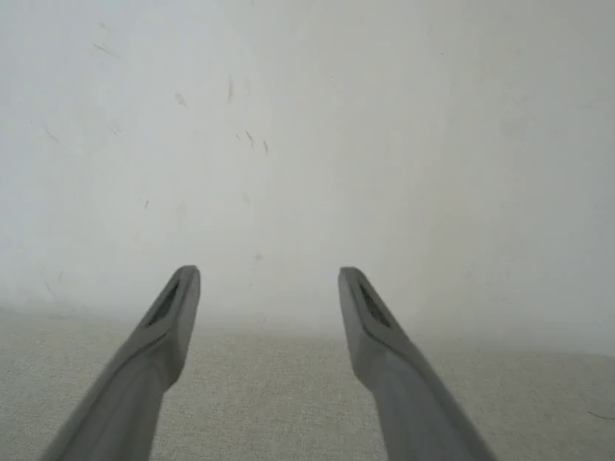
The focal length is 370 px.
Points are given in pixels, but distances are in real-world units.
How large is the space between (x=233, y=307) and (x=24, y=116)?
0.396 metres

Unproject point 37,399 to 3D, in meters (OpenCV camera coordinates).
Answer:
(-0.255, 0.161, 0.316)

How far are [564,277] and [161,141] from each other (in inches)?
20.52

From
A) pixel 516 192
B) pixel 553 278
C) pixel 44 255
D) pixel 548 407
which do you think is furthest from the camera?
pixel 44 255

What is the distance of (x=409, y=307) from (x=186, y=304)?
460 mm

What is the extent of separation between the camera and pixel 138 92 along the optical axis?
1.373ft

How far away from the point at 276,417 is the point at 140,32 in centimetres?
42.0

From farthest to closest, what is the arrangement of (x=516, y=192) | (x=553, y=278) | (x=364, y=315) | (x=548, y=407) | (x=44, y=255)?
(x=44, y=255) > (x=553, y=278) > (x=516, y=192) > (x=548, y=407) > (x=364, y=315)

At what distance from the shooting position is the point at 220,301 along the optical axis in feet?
1.807

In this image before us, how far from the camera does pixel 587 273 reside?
1.517 ft

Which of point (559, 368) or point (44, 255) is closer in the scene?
point (559, 368)

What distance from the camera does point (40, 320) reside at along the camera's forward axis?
18.23 inches

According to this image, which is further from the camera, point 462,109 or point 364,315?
point 462,109

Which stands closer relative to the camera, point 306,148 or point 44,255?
point 306,148

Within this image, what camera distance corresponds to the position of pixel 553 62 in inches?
14.31

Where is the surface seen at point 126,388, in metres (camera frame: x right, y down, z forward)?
(-0.036, 0.031, 0.069)

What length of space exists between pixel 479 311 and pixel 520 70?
0.295 meters

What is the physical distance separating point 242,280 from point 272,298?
5.2cm

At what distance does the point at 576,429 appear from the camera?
0.306 meters

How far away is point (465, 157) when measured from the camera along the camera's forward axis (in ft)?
1.358

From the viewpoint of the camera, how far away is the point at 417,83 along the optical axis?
1.260 ft

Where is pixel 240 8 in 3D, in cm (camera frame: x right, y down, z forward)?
(-6.8, -22.9, 36.7)

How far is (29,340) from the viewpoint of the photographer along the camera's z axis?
16.16 inches
